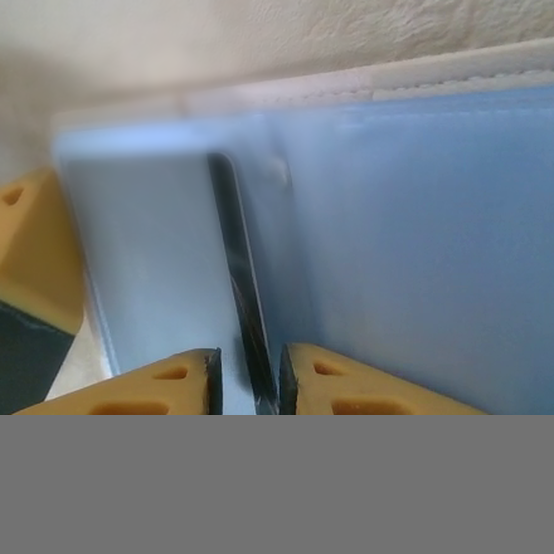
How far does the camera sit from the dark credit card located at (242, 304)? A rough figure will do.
10 centimeters from the camera.
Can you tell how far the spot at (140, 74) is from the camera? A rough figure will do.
The camera is 11 centimeters from the spot at (140, 74).
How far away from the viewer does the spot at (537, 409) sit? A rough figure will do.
It's about 7 centimeters away.
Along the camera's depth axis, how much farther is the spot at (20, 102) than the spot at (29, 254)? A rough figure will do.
Something like 4 centimeters.
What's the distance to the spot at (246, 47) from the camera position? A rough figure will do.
Somewhere near 9 centimeters.
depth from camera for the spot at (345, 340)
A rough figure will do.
9 centimeters from the camera.
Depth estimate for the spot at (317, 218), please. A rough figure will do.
Approximately 8 centimeters.
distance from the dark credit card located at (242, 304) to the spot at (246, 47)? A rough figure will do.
Close to 5 centimeters.
